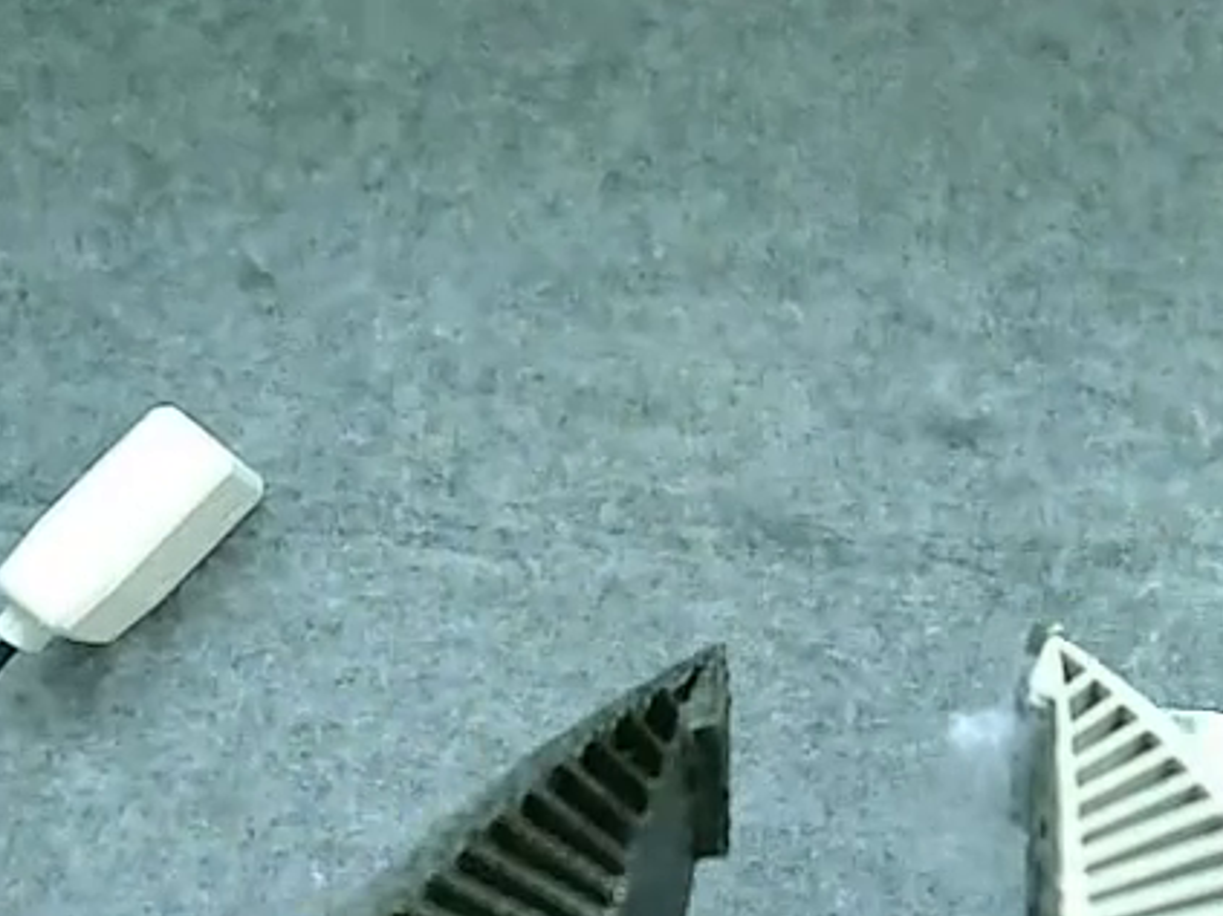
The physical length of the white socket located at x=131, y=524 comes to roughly 5 cm.
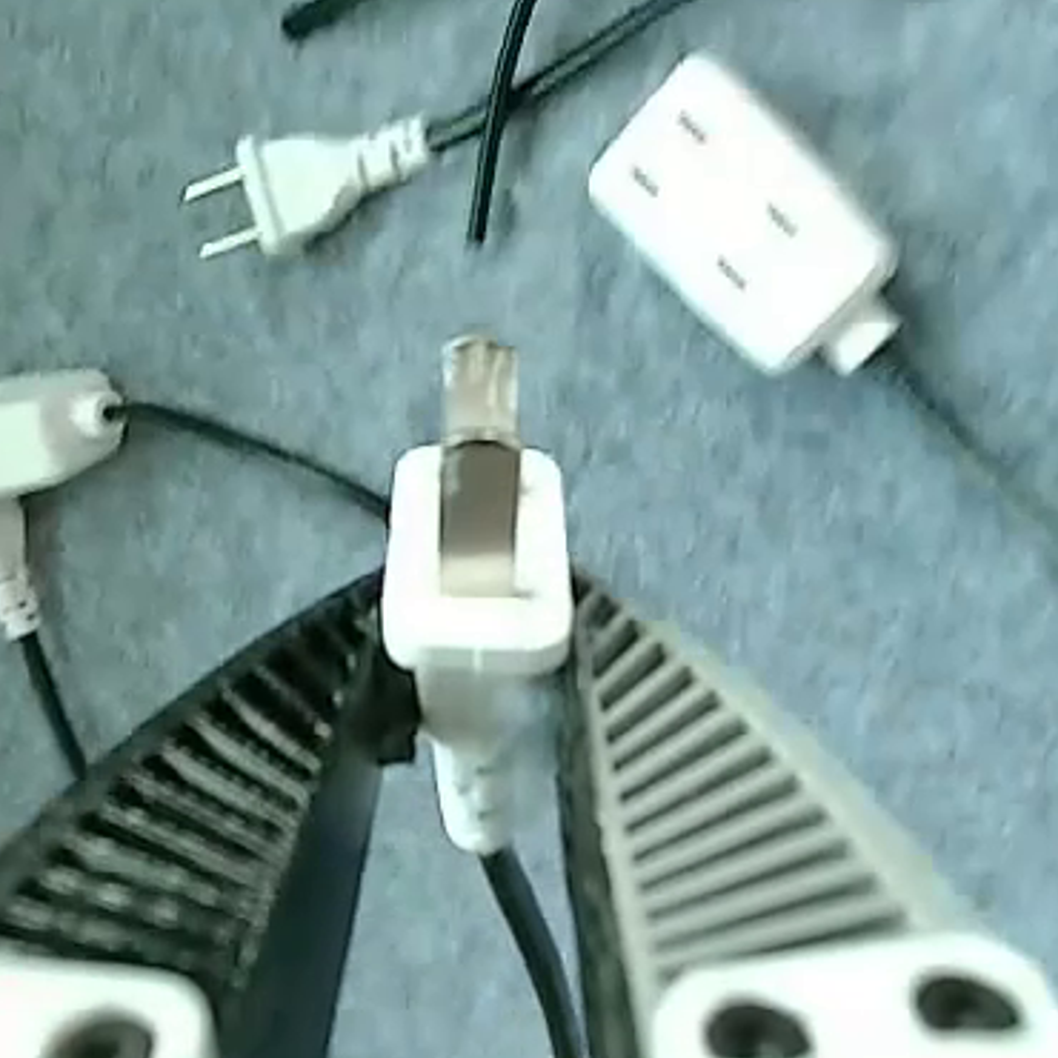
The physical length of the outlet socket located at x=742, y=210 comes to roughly 6 cm.
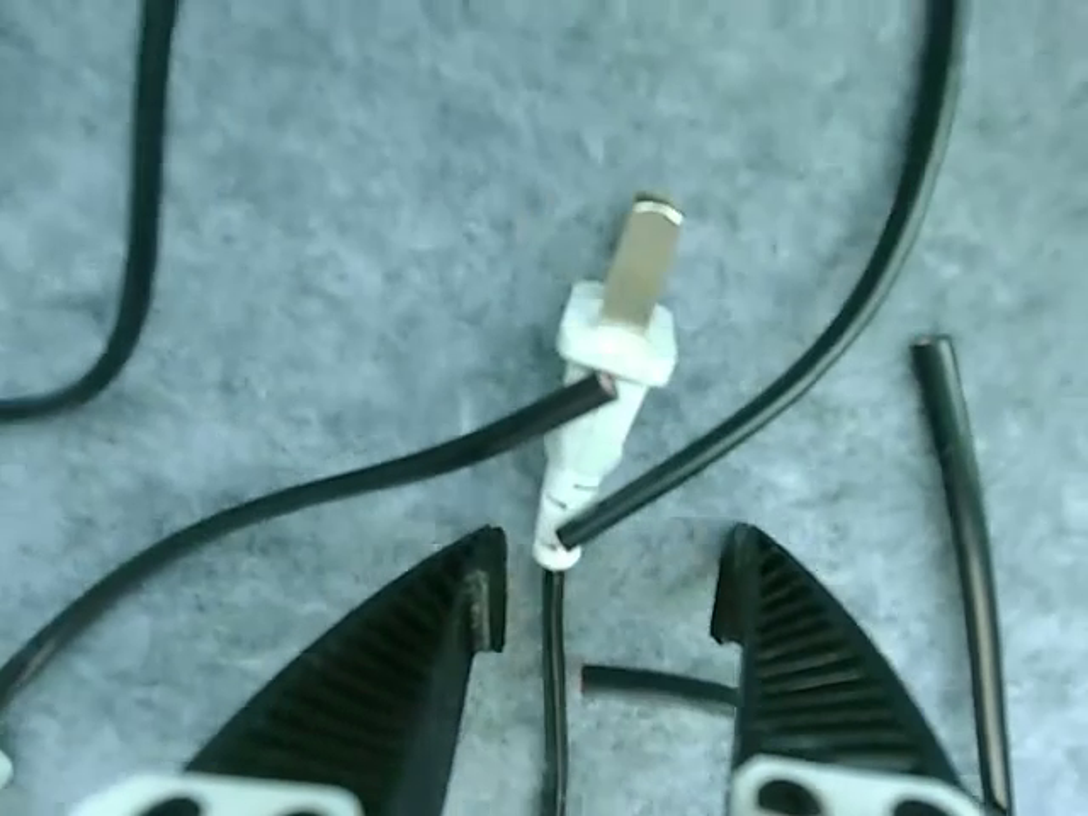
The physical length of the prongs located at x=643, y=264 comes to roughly 2 cm.
